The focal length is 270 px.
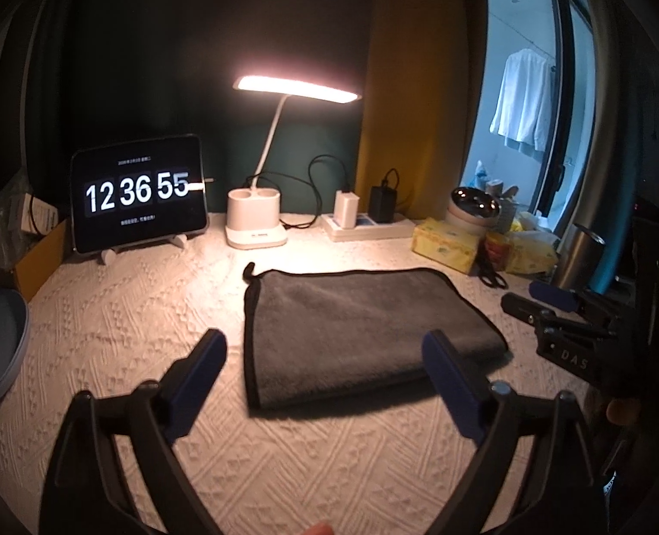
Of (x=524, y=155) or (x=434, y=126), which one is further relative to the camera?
(x=524, y=155)

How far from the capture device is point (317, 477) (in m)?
0.151

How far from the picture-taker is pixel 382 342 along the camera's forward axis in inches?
10.42

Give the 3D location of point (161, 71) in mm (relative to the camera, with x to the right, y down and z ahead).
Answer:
(-296, -347, 298)

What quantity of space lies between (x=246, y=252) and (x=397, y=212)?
356mm

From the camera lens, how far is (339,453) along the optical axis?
170 mm

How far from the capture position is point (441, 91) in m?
0.403

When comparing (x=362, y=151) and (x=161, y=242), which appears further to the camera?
(x=362, y=151)

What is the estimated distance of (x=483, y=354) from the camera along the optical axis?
0.252 m

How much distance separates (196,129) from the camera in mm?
391

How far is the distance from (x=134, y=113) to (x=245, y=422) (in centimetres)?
51.6

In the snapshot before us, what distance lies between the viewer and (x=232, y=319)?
0.279m

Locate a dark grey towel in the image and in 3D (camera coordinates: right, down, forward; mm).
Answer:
[359,324], at (33, 63, 288)

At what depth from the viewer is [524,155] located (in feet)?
5.352

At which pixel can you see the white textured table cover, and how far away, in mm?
(151, 311), 258 mm

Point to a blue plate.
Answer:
[0,345]

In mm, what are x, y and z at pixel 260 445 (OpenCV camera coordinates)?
(-53, 139, 167)

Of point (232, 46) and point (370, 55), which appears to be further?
point (370, 55)

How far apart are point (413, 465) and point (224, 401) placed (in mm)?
168

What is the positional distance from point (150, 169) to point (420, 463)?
53.3 centimetres
